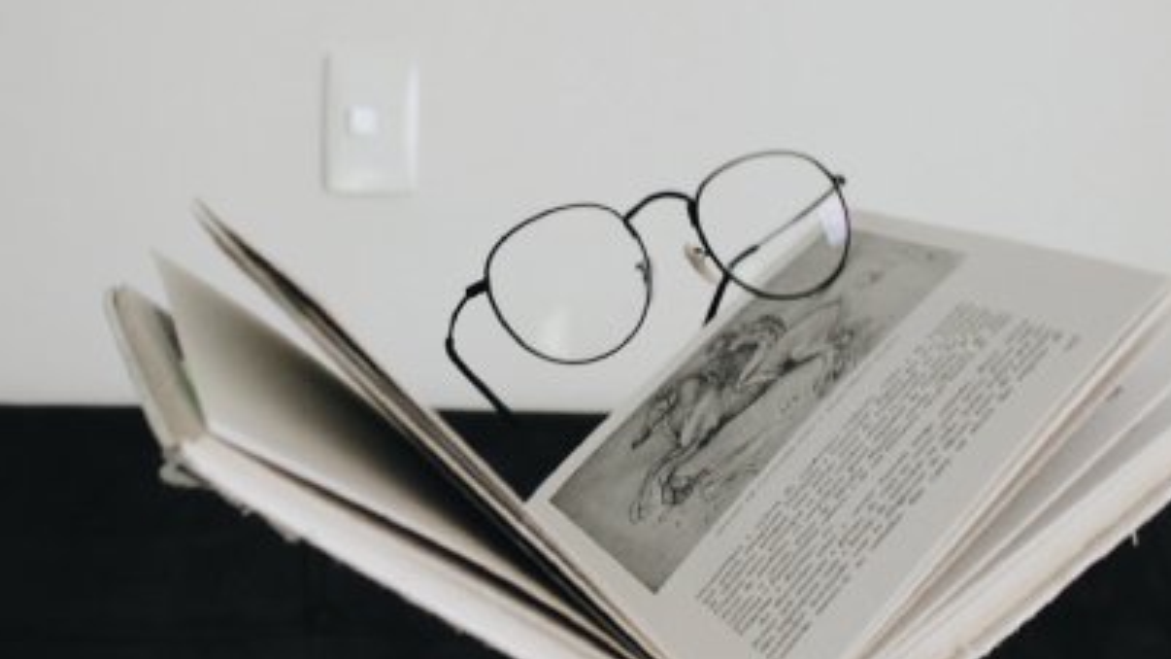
**Checking: how far is the page with drawing at <834, 450> from my camera right now in centimeters? No need to be exact.**
51 cm.

